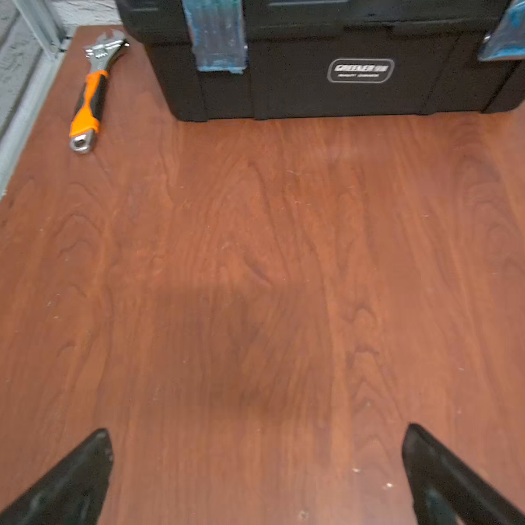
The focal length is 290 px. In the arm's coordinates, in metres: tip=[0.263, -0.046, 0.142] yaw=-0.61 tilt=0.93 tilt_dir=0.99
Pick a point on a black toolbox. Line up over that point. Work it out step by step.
Black toolbox: at (347, 58)
Spot straight below the gripper: (269, 432)
Gap right in the image ≈ 0.081 m
Gap up in the image ≈ 0.294 m
Image right, in the arm's axes = (cos(yaw), sin(yaw)) = (cos(-0.61), sin(-0.61)) = (0.820, -0.573)
Image up, in the arm's axes = (-sin(yaw), cos(yaw)) = (0.573, 0.820)
Move = gap right × image right + gap up × image up = 0.081 × (0.820, -0.573) + 0.294 × (0.573, 0.820) = (0.235, 0.195) m
New position = tip + move = (0.263, -0.046) + (0.235, 0.195) = (0.498, 0.149) m
Length of the move = √(0.235² + 0.195²) = 0.305 m
Already lined up (within 0.02 m)? 0.305 ≥ 0.02, so no
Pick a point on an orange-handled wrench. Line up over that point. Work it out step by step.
Orange-handled wrench: at (92, 96)
Spot straight below the gripper: (269, 432)
Gap right in the image ≈ -0.216 m
Gap up in the image ≈ 0.353 m
Image right, in the arm's axes = (cos(yaw), sin(yaw)) = (cos(-0.61), sin(-0.61)) = (0.820, -0.573)
Image up, in the arm's axes = (-sin(yaw), cos(yaw)) = (0.573, 0.820)
Move = gap right × image right + gap up × image up = -0.216 × (0.820, -0.573) + 0.353 × (0.573, 0.820) = (0.025, 0.413) m
New position = tip + move = (0.263, -0.046) + (0.025, 0.413) = (0.288, 0.367) m
Length of the move = √(0.025² + 0.413²) = 0.414 m
Already lined up (within 0.02 m)? 0.414 ≥ 0.02, so no
